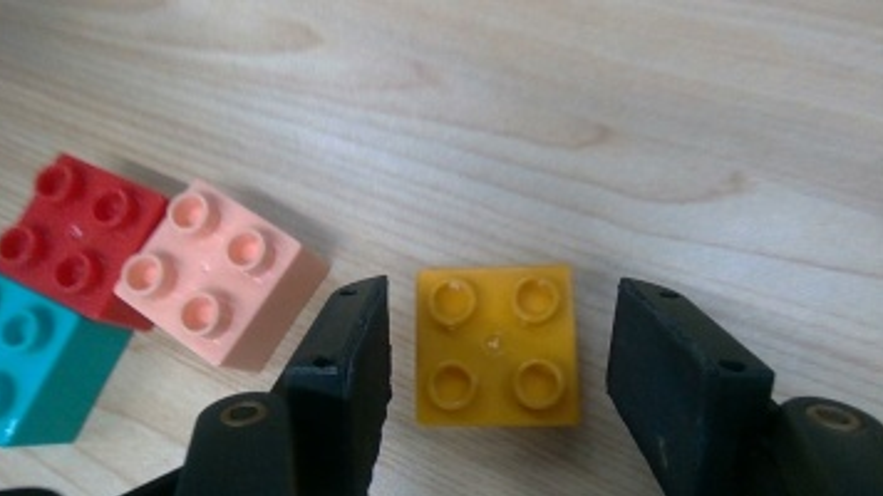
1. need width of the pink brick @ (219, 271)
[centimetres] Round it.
4 centimetres
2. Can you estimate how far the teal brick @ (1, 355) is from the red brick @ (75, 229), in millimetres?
32 millimetres
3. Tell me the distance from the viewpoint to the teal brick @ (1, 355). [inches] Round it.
5 inches
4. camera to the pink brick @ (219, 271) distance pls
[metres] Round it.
0.12 metres
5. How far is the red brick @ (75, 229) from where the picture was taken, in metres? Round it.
0.12 metres
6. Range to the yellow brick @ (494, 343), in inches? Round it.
5 inches
